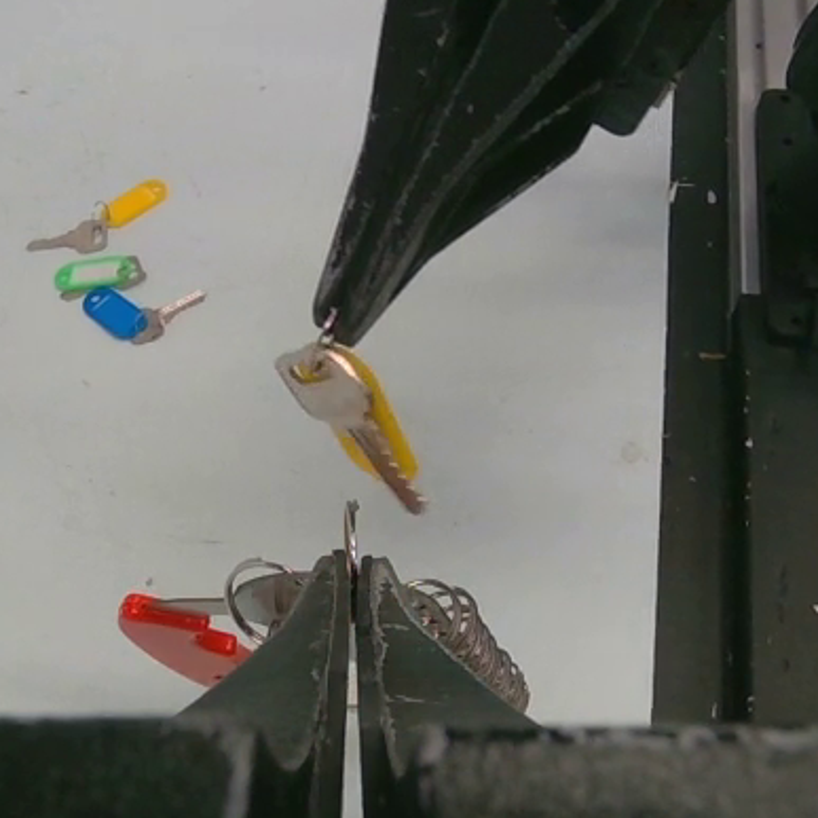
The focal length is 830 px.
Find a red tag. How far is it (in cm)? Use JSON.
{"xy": [178, 639], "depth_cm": 19.7}
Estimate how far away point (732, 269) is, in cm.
48.9
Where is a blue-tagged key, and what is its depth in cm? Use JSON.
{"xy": [108, 307], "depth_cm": 49.9}
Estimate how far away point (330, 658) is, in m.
0.10
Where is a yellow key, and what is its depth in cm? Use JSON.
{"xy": [146, 195], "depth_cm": 54.6}
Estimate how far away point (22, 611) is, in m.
0.42
